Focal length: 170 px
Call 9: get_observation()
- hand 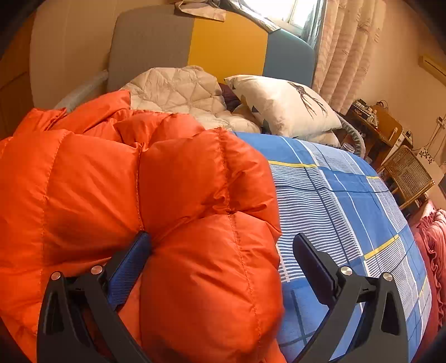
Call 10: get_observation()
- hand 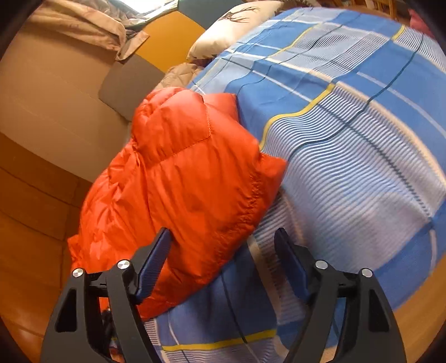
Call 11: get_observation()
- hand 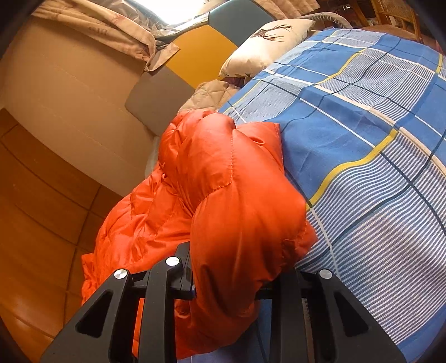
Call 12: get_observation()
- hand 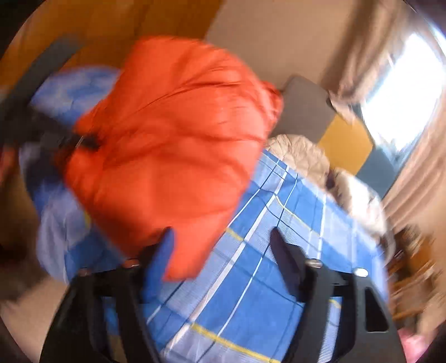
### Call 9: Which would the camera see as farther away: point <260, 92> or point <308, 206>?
Point <260, 92>.

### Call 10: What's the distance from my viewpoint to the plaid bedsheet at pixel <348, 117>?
0.110 metres.

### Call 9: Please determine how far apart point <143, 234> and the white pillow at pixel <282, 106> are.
0.534 metres.

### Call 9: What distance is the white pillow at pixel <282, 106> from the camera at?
0.483 metres.

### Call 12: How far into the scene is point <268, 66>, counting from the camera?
1.138 metres.

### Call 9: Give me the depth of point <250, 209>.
0.104 metres.

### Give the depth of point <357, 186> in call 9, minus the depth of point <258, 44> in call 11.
-0.283 metres.

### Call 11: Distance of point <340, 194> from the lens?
0.118 metres.

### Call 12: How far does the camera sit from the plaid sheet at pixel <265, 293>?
0.235 metres.

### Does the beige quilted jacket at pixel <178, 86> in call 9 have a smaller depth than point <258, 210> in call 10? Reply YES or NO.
NO.

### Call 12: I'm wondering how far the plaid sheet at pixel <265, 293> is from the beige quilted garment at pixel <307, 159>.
0.850 metres.

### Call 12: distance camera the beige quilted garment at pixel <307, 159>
0.901 metres.

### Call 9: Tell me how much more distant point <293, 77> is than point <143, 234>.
0.689 metres.

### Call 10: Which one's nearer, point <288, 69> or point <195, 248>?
Point <195, 248>.

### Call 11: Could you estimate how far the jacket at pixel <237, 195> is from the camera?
0.069 metres.

